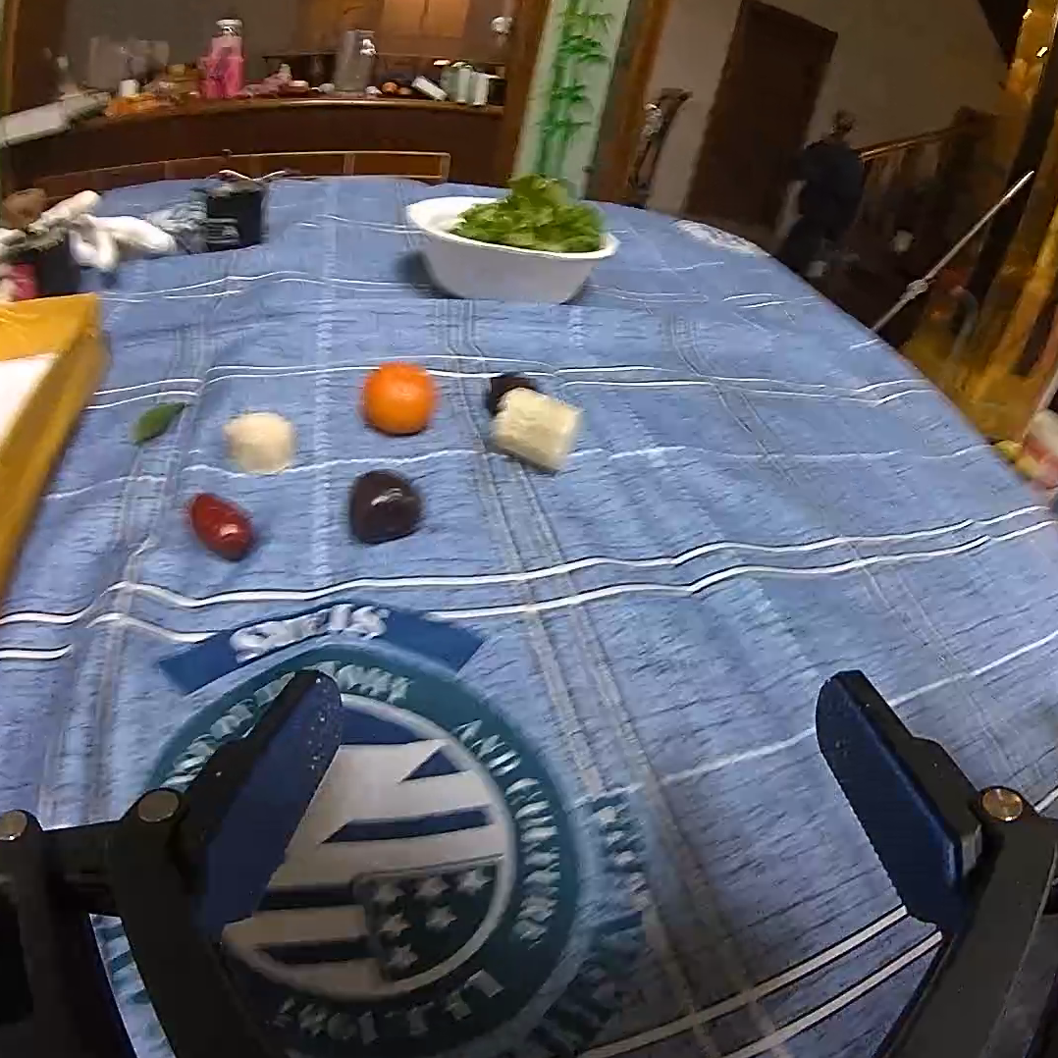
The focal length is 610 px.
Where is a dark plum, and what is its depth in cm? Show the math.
Pixel: (385, 506)
Edge pixels: (347, 507), (423, 507)
Size in the image = 423 - 347 = 76 px
Physical size: about 2.8 cm
Distance from the camera = focal length * physical size / size in the image = 610 * 2.8 / 76 = 22.5 cm
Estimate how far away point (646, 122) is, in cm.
231.1
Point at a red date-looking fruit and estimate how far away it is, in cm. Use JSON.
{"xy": [221, 526], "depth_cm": 18.2}
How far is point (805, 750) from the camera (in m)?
0.18
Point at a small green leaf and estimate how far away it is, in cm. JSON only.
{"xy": [157, 423], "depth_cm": 23.2}
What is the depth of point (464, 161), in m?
1.10
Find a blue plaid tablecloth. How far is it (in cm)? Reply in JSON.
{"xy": [780, 531], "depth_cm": 26.6}
